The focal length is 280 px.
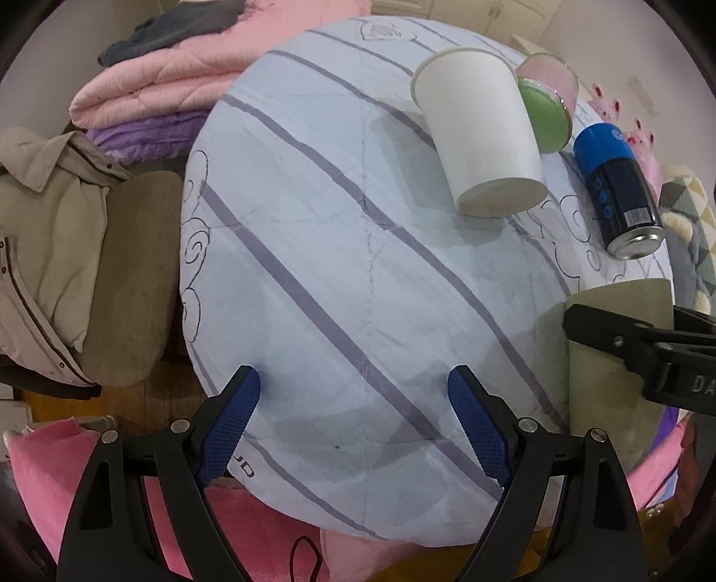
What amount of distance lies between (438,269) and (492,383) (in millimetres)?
64

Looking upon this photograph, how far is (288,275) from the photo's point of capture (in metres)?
0.125

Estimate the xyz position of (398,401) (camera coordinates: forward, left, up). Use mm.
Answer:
(116, -20, -48)

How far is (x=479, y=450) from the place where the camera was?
77 millimetres

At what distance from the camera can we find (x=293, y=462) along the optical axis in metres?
0.108

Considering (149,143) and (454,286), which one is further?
(149,143)

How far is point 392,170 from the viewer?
5.71 inches

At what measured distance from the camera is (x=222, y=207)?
5.18 inches

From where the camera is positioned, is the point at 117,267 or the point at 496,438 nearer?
the point at 496,438

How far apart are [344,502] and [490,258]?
148mm

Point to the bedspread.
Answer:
(358, 268)

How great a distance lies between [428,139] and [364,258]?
9.8 cm

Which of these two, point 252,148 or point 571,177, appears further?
point 571,177

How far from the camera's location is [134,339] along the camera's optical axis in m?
0.367

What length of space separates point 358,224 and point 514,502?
12.9 cm

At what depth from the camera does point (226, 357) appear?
11.7 centimetres

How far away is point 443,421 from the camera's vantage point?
115 mm

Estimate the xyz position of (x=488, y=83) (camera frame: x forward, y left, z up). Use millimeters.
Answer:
(99, -70, 109)
